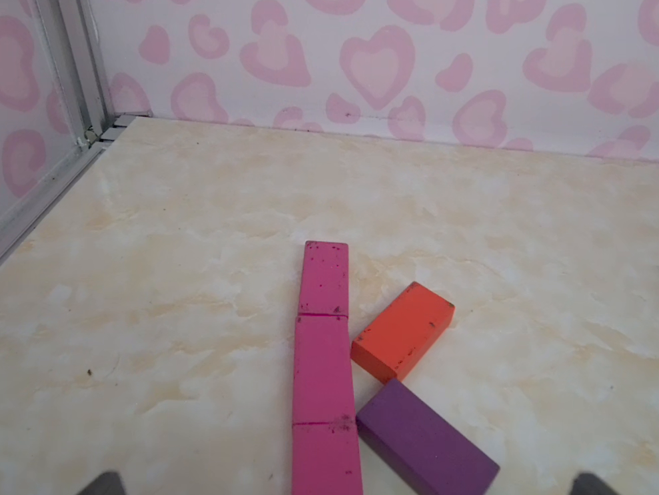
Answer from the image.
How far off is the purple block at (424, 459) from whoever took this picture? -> 192 millimeters
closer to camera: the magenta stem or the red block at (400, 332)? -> the magenta stem
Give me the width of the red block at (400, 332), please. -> 31 millimeters
